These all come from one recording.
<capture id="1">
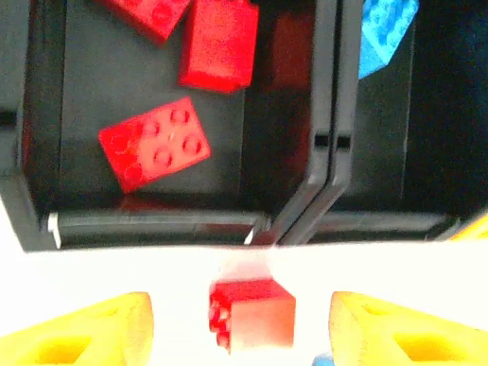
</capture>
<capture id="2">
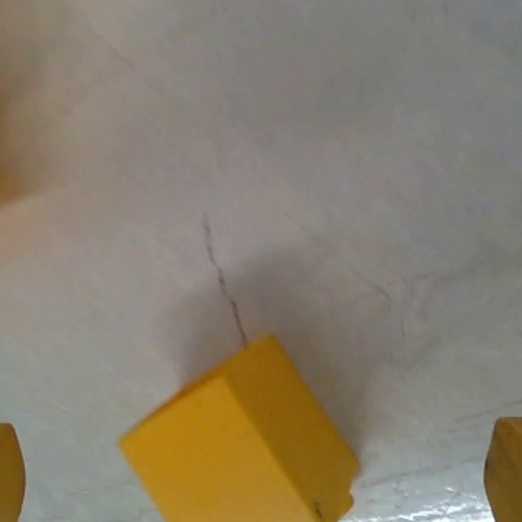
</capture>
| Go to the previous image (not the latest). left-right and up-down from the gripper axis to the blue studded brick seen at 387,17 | Right 0.08 metres and up 0.06 metres |
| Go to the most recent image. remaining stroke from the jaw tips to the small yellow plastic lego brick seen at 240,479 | 0.02 metres |
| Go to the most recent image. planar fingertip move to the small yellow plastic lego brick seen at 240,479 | Left 0.00 metres and down 0.03 metres |
